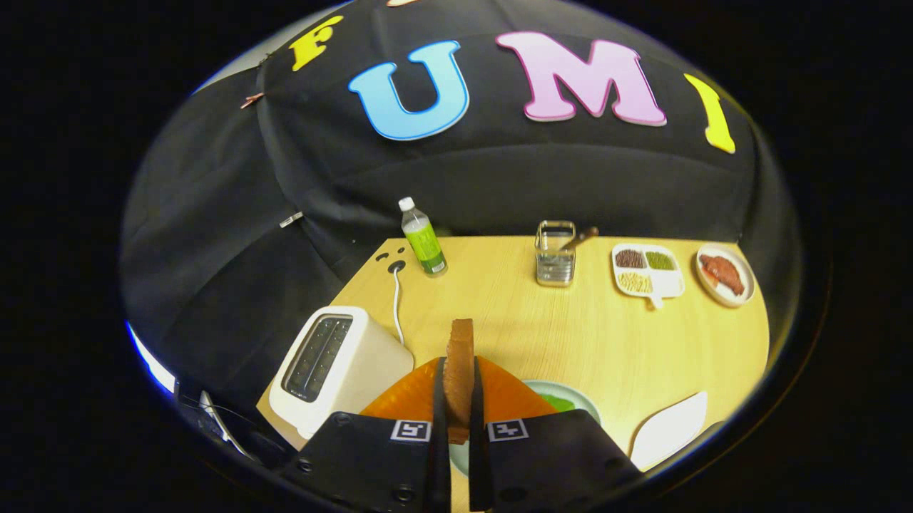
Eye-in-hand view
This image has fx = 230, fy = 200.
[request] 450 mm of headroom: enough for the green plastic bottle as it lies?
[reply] Yes
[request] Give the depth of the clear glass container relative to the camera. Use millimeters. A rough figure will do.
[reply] 424 mm
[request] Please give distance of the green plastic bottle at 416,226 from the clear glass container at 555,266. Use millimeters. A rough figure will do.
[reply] 293 mm
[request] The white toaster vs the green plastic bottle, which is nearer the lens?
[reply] The white toaster
